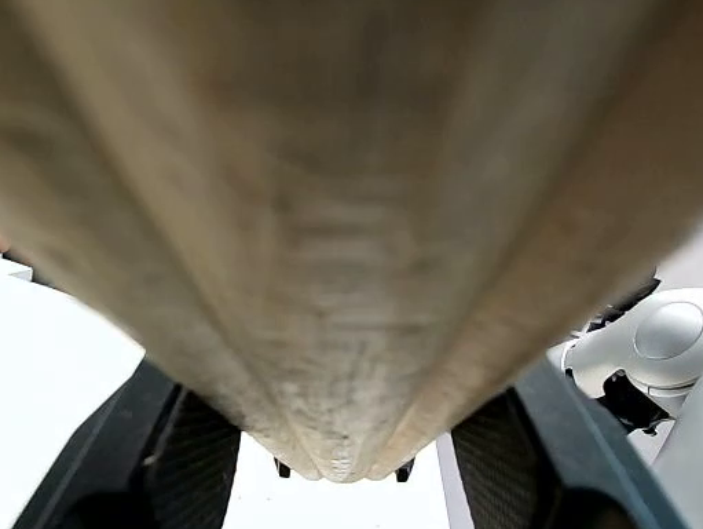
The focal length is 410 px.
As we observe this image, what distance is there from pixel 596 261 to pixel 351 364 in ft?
0.110

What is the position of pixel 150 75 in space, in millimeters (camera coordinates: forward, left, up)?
(40, 19, 18)

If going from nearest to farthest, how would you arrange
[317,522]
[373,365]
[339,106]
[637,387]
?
[339,106] < [373,365] < [637,387] < [317,522]

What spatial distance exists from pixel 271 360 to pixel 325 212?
0.027 meters

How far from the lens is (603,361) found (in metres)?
0.300

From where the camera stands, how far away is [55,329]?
0.581 m

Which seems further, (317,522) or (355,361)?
(317,522)

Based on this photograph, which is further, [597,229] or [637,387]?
[637,387]

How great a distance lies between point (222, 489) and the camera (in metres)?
0.072

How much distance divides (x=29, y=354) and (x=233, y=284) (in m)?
0.617

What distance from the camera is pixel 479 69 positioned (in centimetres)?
4.0

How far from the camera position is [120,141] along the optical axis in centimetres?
4.3

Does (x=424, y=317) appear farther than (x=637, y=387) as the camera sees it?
No

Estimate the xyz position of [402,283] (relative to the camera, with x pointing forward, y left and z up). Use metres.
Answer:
(0.050, -0.006, -0.002)

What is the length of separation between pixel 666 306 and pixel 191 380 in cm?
31.3

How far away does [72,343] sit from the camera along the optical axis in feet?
1.834

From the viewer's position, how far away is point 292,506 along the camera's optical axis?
1.348 feet

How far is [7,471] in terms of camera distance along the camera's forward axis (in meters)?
0.346

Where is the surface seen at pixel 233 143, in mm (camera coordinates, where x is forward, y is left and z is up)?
(42, 12, 12)

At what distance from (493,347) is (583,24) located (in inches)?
1.50

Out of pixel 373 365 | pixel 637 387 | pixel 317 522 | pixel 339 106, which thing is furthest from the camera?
pixel 317 522

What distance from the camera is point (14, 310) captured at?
1.955ft
